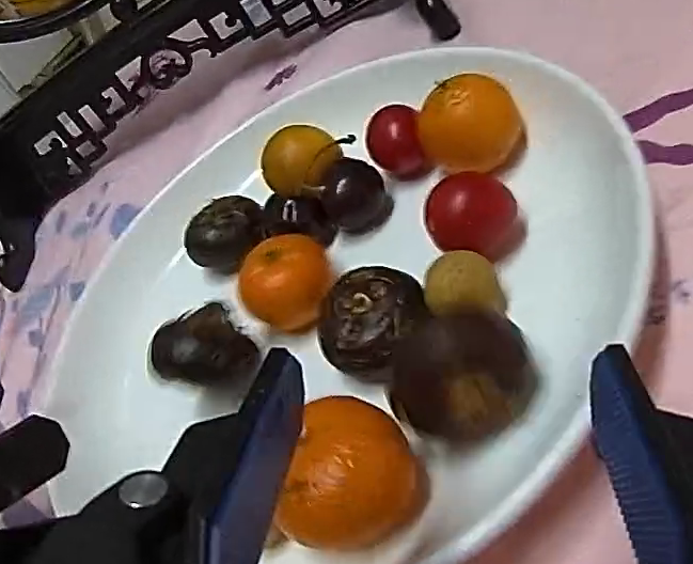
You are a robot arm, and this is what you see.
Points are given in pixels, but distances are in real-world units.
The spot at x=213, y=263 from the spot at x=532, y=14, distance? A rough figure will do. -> 8 in
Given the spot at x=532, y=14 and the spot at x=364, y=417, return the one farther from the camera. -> the spot at x=532, y=14
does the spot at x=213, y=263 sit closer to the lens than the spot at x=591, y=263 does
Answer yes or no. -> no
